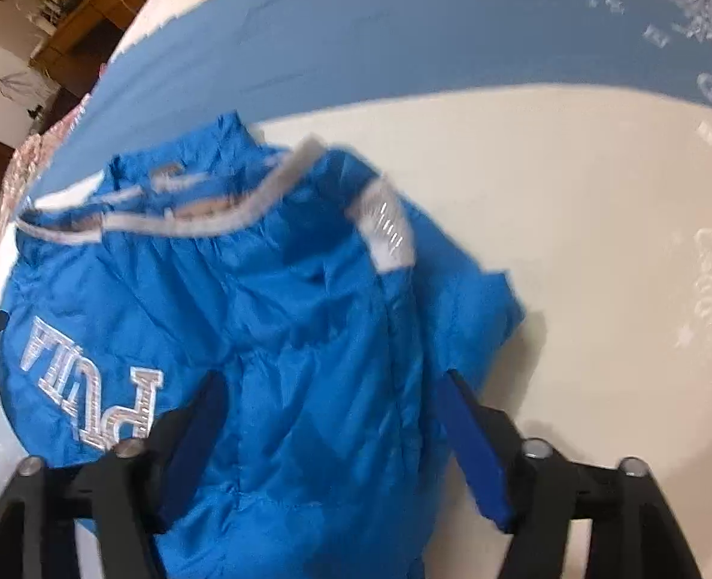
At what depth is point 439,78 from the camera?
23.0 centimetres

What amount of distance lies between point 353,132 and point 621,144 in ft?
0.615

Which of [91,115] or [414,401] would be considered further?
[91,115]

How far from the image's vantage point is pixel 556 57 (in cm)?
20.5

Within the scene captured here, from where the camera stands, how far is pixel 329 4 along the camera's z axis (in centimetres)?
28.6

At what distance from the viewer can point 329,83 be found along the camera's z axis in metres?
0.258

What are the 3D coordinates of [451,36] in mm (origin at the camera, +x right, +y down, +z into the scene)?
(81, -201, 235)

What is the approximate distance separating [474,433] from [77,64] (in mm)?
2972

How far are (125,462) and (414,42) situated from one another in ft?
1.031

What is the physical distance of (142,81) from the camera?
1.193 ft

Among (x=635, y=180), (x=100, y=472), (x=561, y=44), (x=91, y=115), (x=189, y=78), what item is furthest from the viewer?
(x=91, y=115)

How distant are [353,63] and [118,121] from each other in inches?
12.52

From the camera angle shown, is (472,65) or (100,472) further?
(472,65)

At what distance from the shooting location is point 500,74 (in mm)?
216

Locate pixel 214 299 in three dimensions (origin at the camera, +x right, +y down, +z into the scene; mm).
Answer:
(-76, 6, 188)

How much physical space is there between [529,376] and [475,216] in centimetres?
9.4

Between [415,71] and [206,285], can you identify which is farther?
[415,71]

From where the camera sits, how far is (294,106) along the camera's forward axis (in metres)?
0.263

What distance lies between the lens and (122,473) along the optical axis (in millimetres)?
59

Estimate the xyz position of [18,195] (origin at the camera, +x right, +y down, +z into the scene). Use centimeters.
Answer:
(-171.8, -47.9, 122.7)

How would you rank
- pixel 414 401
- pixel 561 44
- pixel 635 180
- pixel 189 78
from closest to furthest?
pixel 414 401
pixel 635 180
pixel 561 44
pixel 189 78

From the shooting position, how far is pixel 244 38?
0.313 m

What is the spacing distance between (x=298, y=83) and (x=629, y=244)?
0.894 ft
